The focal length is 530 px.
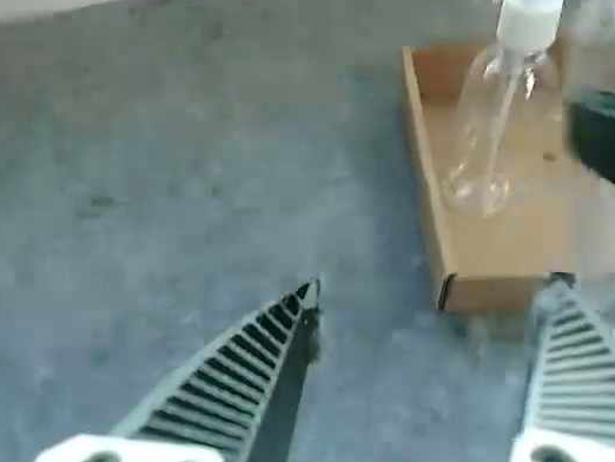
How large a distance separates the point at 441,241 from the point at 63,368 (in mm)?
195

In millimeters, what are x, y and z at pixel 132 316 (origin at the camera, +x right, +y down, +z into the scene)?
(-90, 44, 283)

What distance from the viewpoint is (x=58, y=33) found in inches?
16.11

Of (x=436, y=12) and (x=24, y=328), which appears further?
(x=436, y=12)

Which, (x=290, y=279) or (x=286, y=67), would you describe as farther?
(x=286, y=67)

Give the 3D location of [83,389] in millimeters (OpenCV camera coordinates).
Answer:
(-108, 76, 266)

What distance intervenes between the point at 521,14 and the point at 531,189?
4.94 inches

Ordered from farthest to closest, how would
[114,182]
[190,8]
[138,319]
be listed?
[190,8] → [114,182] → [138,319]

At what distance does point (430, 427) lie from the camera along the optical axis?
240 mm

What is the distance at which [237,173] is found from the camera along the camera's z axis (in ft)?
1.066

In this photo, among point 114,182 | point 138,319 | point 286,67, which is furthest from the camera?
point 286,67

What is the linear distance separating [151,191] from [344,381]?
0.162 metres

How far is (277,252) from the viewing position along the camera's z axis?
294 mm

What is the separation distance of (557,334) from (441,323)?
167 millimetres

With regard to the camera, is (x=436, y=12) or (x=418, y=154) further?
(x=436, y=12)

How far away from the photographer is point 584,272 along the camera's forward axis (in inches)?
10.59

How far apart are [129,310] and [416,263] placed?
0.153 metres

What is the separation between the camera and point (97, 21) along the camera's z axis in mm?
413

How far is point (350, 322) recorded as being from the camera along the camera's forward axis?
0.884 feet

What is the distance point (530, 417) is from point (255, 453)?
0.044 meters

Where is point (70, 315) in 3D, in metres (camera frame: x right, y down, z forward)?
(-0.124, 0.044, 0.287)

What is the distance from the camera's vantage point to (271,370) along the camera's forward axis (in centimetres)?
10.4

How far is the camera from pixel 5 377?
0.896 feet
